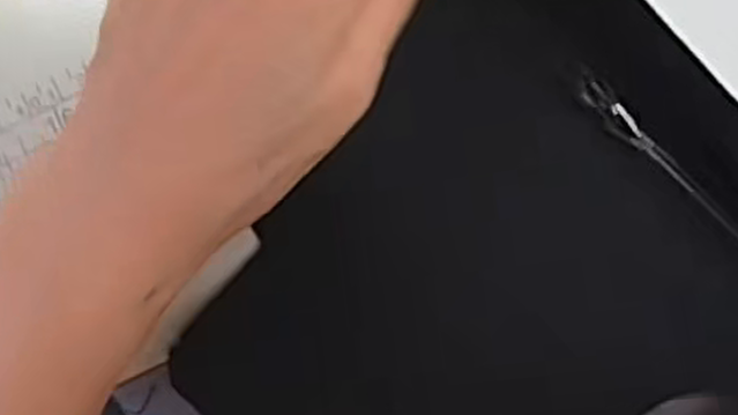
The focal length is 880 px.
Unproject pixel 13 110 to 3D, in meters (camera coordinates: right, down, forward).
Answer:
(-0.103, -0.028, 0.244)

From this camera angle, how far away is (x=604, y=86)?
0.792 feet

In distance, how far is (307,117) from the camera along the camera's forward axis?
196 millimetres

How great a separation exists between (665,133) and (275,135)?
10.8cm

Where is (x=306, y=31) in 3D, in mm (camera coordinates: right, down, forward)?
(-14, -37, 186)

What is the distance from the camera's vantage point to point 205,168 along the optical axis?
0.629 feet

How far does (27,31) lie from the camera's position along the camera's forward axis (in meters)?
0.24

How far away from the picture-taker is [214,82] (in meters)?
0.19

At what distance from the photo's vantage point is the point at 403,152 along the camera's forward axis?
25.4cm

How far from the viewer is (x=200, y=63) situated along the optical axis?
0.612 ft

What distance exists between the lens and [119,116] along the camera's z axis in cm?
19.0

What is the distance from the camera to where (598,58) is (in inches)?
9.44

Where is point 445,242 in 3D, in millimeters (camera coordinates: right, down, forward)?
(21, 10, 258)
